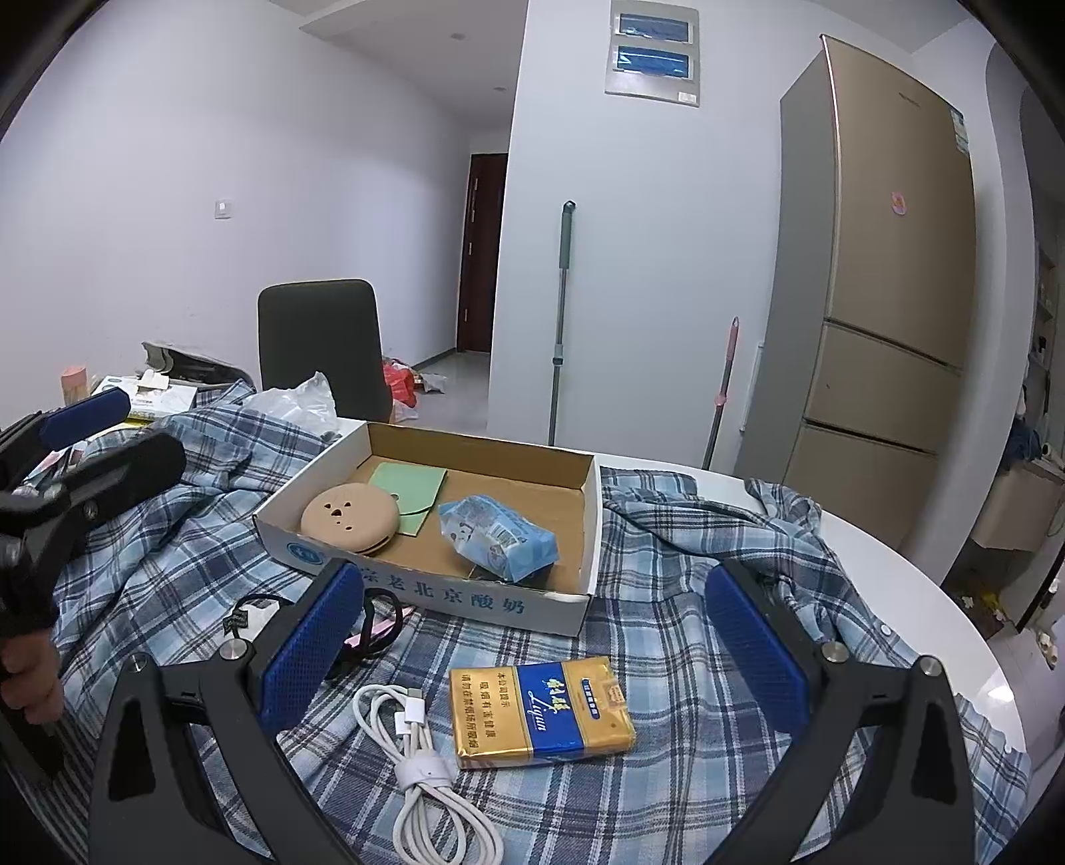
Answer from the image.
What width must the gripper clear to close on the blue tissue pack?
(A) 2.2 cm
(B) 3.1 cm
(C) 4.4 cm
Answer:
(C) 4.4 cm
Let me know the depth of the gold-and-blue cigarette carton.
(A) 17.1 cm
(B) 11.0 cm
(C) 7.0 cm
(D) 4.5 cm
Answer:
(A) 17.1 cm
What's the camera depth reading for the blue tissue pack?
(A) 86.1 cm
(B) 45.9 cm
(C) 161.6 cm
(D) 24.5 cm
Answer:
(D) 24.5 cm
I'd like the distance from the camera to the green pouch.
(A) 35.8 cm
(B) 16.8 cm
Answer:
(A) 35.8 cm
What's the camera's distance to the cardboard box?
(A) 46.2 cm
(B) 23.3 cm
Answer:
(B) 23.3 cm
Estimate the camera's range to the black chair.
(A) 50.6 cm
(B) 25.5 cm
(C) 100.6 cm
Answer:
(C) 100.6 cm
